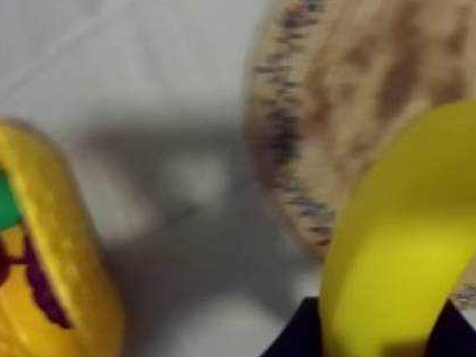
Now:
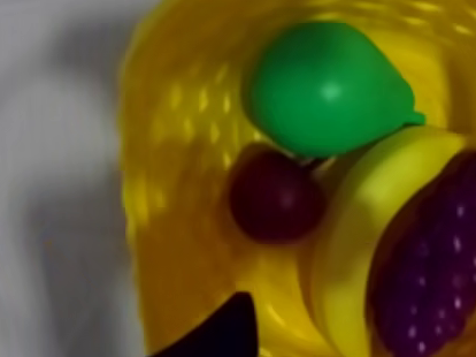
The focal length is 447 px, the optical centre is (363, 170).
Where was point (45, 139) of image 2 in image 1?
out of view
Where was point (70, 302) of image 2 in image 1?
out of view
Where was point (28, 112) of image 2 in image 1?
out of view
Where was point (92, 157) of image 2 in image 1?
out of view
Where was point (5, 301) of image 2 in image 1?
out of view
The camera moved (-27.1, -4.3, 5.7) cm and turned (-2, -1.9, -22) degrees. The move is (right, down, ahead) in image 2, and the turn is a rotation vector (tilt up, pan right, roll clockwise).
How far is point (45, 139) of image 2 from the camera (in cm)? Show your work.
In image 1: out of view, so can't triangulate
Depth by eye ≈ 24.3 cm
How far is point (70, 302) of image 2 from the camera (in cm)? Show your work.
In image 1: out of view, so can't triangulate
Depth by eye ≈ 26.3 cm
